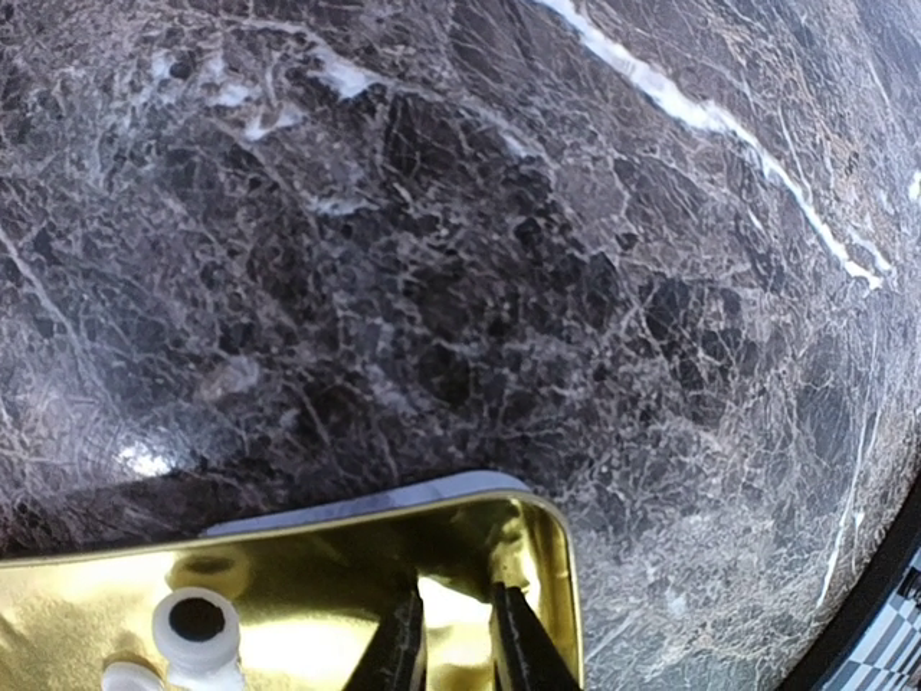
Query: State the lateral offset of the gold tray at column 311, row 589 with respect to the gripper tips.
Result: left 2.8 centimetres
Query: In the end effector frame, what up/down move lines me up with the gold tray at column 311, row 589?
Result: up 1.1 centimetres
